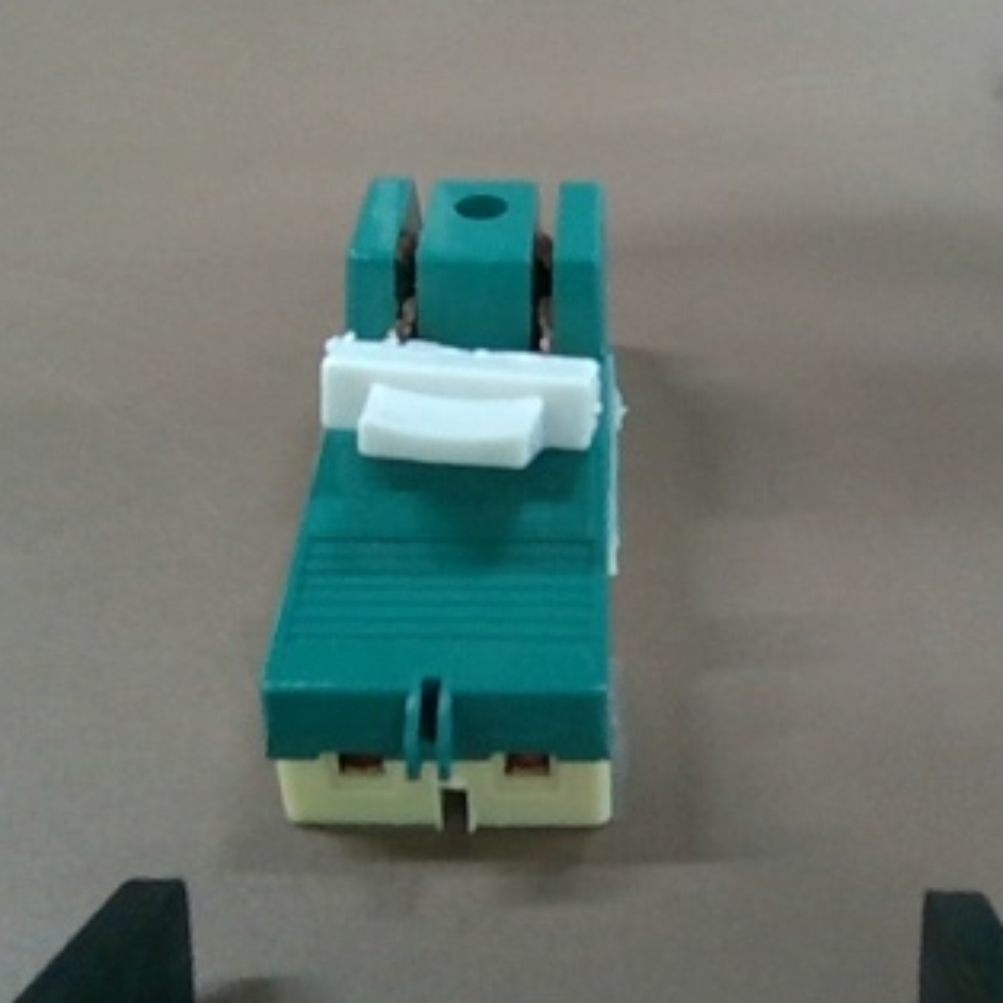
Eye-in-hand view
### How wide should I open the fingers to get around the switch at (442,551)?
4 cm

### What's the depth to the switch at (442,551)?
17 cm

